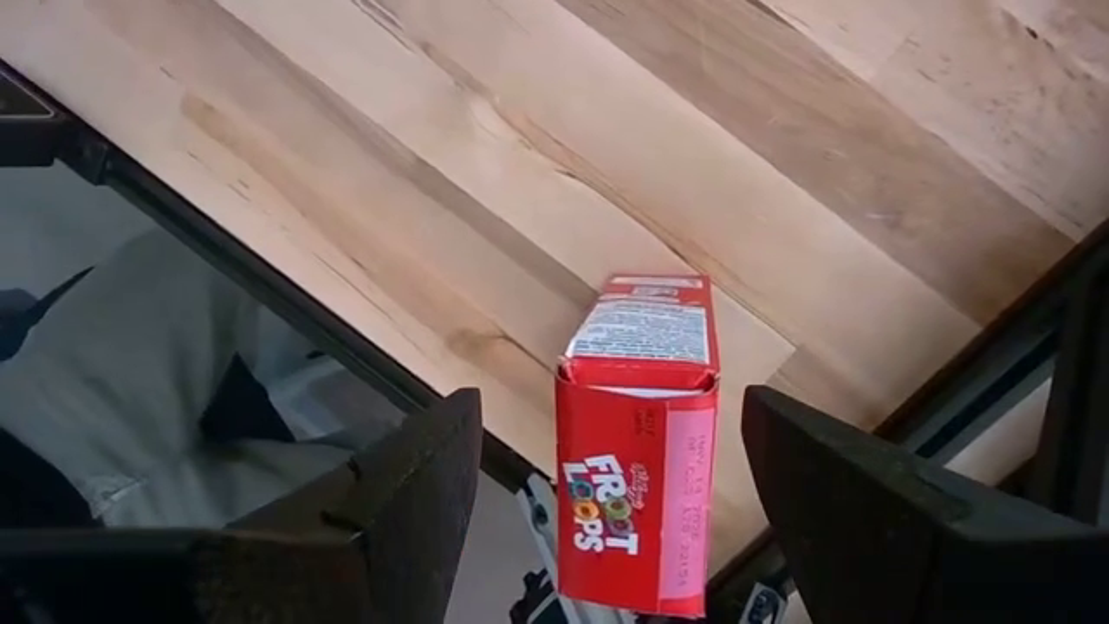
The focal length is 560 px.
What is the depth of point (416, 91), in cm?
25.4
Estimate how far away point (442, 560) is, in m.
0.08
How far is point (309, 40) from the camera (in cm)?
25.8
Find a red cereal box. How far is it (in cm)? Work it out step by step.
Location: (636, 441)
Edges: (557, 443), (715, 446)
Apparent size = sqrt((715 - 557)**2 + (446 - 443)**2) = 158 px
Physical size ~ 4.0 cm
Depth = focal length * physical size / apparent size = 560 * 4.0 / 158 = 14.2 cm
